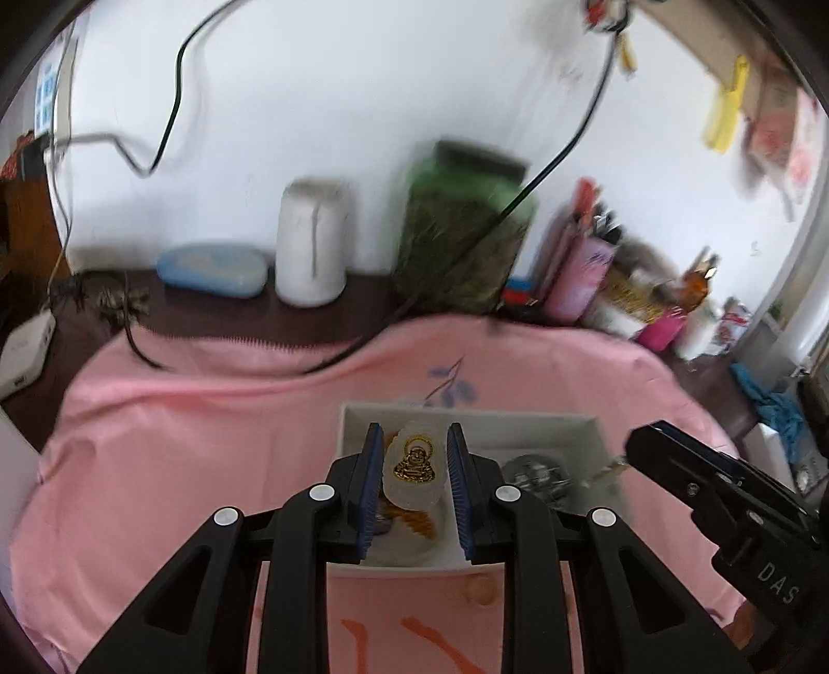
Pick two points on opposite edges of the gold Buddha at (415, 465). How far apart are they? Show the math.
True span ≈ 2.0 cm
Endpoints: (412, 482), (422, 435)
Apparent span = sqrt((422 - 412)^2 + (482 - 435)^2) = 48 px
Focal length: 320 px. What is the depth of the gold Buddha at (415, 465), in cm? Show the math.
Depth = focal length * true span / apparent span = 320 * 2.0 / 48 = 13.3 cm
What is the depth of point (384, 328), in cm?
25.8
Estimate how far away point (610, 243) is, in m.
0.297
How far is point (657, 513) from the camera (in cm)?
19.9
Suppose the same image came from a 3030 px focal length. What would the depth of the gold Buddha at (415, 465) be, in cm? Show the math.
Depth = focal length * true span / apparent span = 3030 * 2.0 / 48 = 126.2 cm
